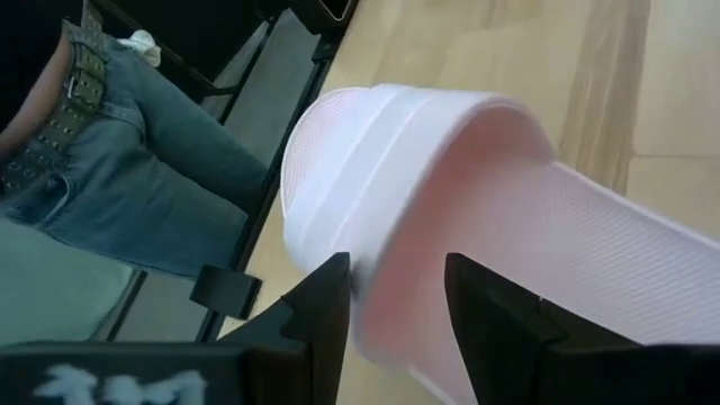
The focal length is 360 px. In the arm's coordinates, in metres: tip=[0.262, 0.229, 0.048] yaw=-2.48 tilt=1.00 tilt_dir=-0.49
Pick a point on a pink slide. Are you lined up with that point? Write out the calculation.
Pink slide: pixel (425, 176)
Spot straight below the gripper: (396, 266)
Error right in the picture ≈ 0.015 m
Error up in the picture ≈ 0.024 m
Picture right, in the arm's axes = (cos(yaw), sin(yaw)) = (cos(-2.48), sin(-2.48)) = (-0.789, -0.614)
Picture up, in the arm's axes = (-sin(yaw), cos(yaw)) = (0.614, -0.789)
Move = error right × picture right + error up × picture up = 0.015 × (-0.789, -0.614) + 0.024 × (0.614, -0.789) = (0.003, -0.028) m
New position = tip + move = (0.262, 0.229) + (0.003, -0.028) = (0.265, 0.201) m
Distance to move = √(0.003² + (-0.028)²) = 0.028 m
Lined up (within 0.02 m)? 0.028 ≥ 0.02, so no
